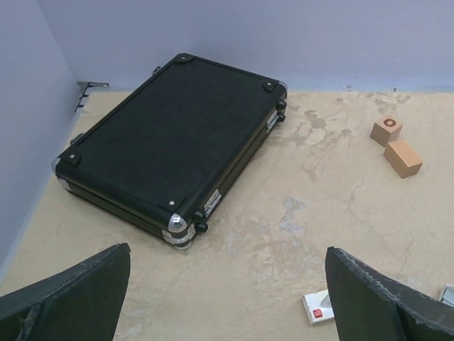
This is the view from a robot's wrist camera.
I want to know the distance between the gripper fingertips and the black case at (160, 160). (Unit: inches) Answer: 12.3 inches
